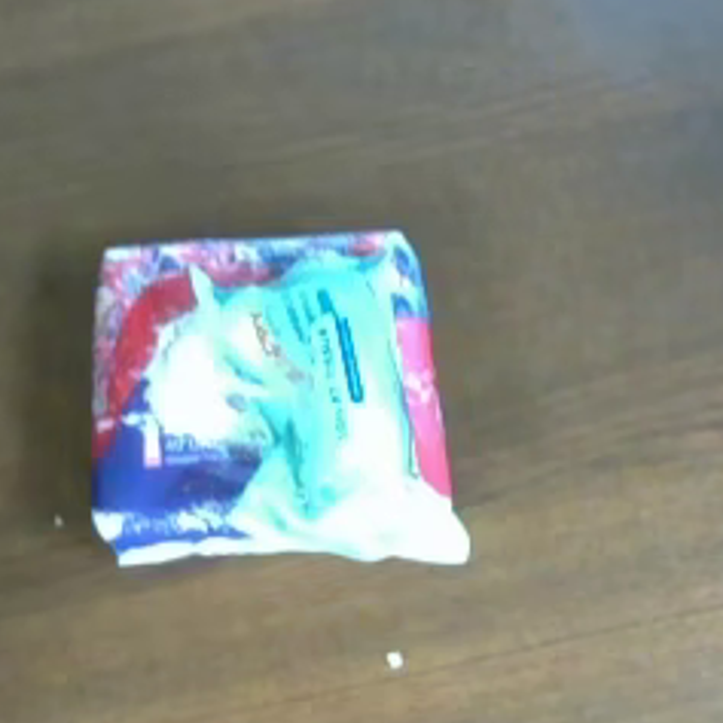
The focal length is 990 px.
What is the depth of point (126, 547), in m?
0.38
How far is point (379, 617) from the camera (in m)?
0.40
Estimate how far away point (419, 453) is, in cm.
35.8
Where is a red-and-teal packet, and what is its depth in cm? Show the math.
Pixel: (269, 398)
Opposite edges: (91, 400), (436, 397)
Span in pixels = sqrt((436 - 91)**2 + (400 - 397)**2) = 345 px
True span ~ 13.2 cm
Distance = focal length * true span / span in pixels = 990 * 13.2 / 345 = 37.9 cm
